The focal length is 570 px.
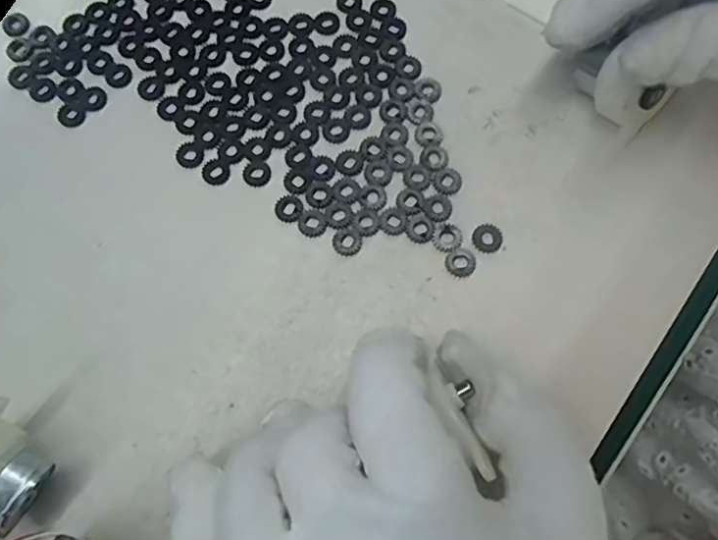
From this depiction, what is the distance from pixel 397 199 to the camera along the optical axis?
215 mm

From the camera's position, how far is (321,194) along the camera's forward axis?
21.6 cm

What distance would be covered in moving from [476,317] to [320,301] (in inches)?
2.18

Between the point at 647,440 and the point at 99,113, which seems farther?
the point at 647,440

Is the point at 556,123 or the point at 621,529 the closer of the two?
the point at 556,123

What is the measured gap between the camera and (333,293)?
207mm

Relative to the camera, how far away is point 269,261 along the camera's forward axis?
0.210 meters

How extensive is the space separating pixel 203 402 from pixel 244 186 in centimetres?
8.1

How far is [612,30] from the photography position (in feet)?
0.639

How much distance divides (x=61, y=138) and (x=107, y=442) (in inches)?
4.73

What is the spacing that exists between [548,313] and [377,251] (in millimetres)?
65

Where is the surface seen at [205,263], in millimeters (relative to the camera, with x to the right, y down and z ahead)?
(-57, -2, 210)

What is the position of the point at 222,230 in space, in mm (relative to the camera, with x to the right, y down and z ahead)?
(-51, -15, 213)

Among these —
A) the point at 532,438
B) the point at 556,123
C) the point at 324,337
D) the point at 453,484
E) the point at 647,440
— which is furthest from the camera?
the point at 647,440

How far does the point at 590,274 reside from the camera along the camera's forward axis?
20.9 centimetres

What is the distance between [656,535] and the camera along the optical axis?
11.35 inches

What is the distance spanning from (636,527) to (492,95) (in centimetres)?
23.0

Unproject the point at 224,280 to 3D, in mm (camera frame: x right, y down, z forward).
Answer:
(-49, 4, 208)

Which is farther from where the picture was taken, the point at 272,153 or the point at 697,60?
the point at 272,153

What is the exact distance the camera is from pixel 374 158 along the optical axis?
8.65 inches

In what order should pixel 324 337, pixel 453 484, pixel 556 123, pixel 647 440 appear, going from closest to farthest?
pixel 453 484 < pixel 324 337 < pixel 556 123 < pixel 647 440

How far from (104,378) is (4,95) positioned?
0.125 metres

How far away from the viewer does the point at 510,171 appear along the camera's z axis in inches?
8.58
